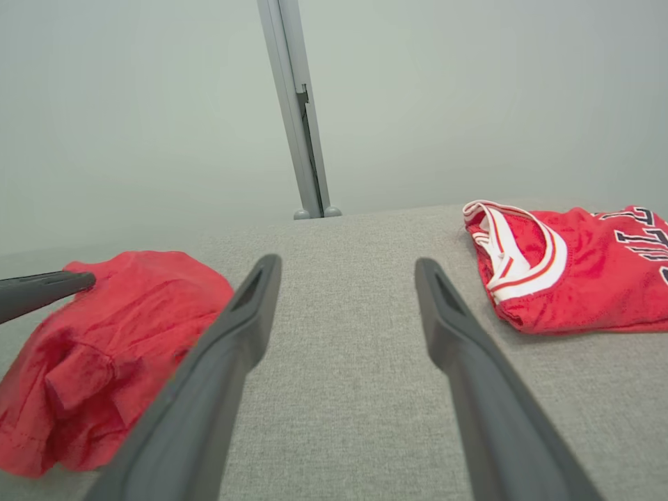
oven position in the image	Can't see any oven.
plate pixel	Can't see any plate.
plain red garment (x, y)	<116, 312>
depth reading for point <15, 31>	0.627 meters.
